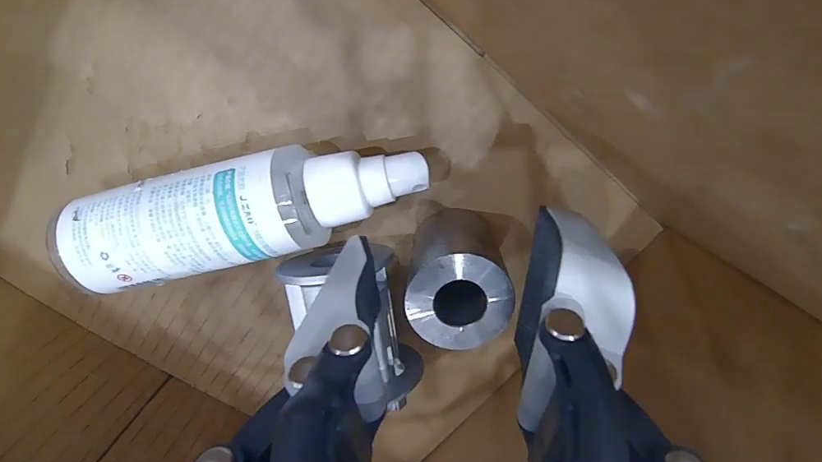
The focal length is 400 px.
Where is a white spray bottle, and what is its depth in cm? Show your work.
Location: (216, 224)
Edge pixels: (228, 160), (251, 263)
Apparent span = √((251 - 228)² + (263 - 160)²) = 106 px
Actual span ≈ 3.9 cm
Distance = focal length · actual span / apparent span = 400 · 3.9 / 106 = 14.7 cm
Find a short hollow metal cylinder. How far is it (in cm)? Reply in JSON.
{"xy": [459, 291], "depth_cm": 15.2}
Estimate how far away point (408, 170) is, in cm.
15.2
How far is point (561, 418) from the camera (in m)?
0.074
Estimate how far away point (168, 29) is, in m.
0.147
